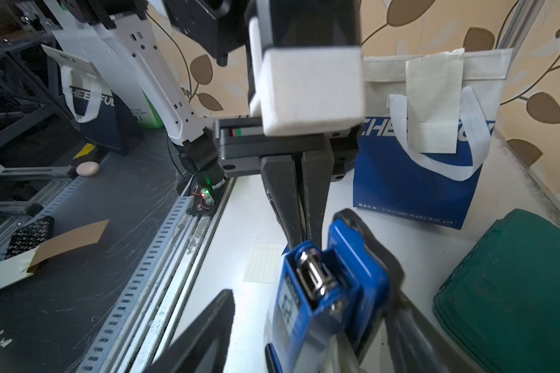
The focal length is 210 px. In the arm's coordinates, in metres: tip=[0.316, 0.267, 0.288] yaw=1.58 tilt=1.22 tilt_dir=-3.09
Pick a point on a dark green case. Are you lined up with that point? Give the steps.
Dark green case: pixel (515, 302)
Going straight down, the gripper lands at: (322, 364)
Error right in the image ≈ 0.257 m
Error up in the image ≈ 0.056 m
Image right, in the arm's axes = (cos(yaw), sin(yaw)) = (cos(1.58), sin(1.58)) = (-0.009, 1.000)
Image up, in the arm's axes = (-sin(yaw), cos(yaw)) = (-1.000, -0.009)
Move = error right * image right + error up * image up = 0.257 * (-0.009, 1.000) + 0.056 * (-1.000, -0.009) = (-0.058, 0.256) m
New position = tip + move = (0.316, 0.267) + (-0.058, 0.256) = (0.258, 0.523) m
Distance to move = sqrt((-0.058)^2 + 0.256^2) = 0.262 m
Lined up (within 0.02 m)? 0.262 >= 0.02, so no
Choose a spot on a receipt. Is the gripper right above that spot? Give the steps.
Receipt: pixel (434, 71)
Going straight down, the gripper lands at: (322, 364)
Error right in the image ≈ 0.178 m
Error up in the image ≈ 0.280 m
Image right, in the arm's axes = (cos(yaw), sin(yaw)) = (cos(1.58), sin(1.58)) = (-0.009, 1.000)
Image up, in the arm's axes = (-sin(yaw), cos(yaw)) = (-1.000, -0.009)
Move = error right * image right + error up * image up = 0.178 * (-0.009, 1.000) + 0.280 * (-1.000, -0.009) = (-0.282, 0.175) m
New position = tip + move = (0.316, 0.267) + (-0.282, 0.175) = (0.034, 0.442) m
Distance to move = sqrt((-0.282)^2 + 0.175^2) = 0.332 m
Lined up (within 0.02 m)? 0.332 >= 0.02, so no
